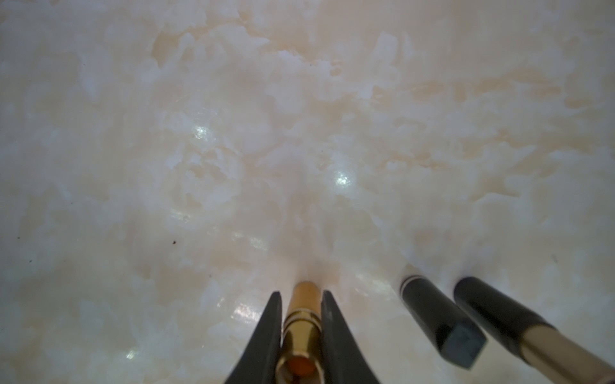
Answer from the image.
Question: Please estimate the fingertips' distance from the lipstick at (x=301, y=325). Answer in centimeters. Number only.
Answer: 1.0

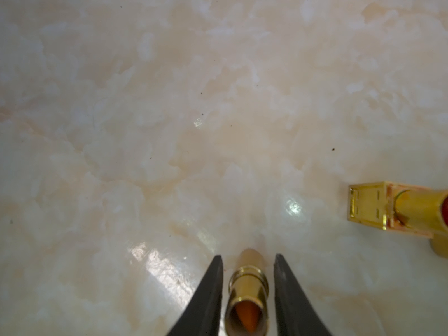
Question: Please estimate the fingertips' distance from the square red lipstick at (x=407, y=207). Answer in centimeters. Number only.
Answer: 7.7

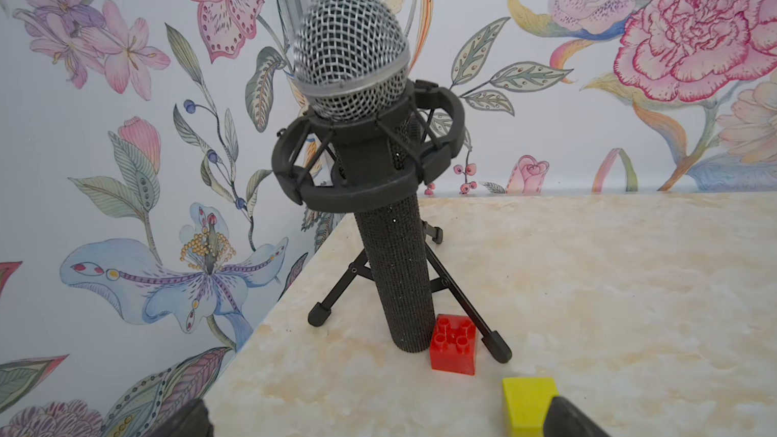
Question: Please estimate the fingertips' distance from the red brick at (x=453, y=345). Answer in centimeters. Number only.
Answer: 17.0

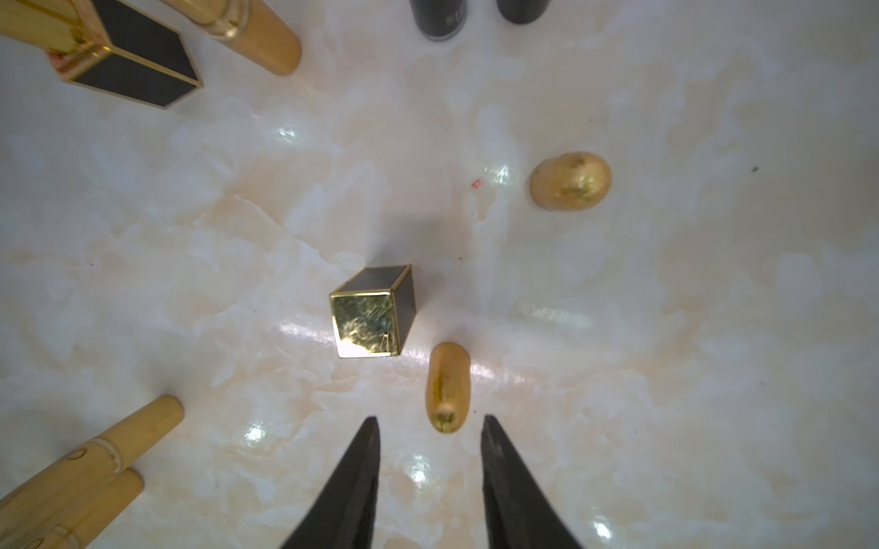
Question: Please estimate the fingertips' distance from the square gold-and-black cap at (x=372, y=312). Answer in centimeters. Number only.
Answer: 4.1

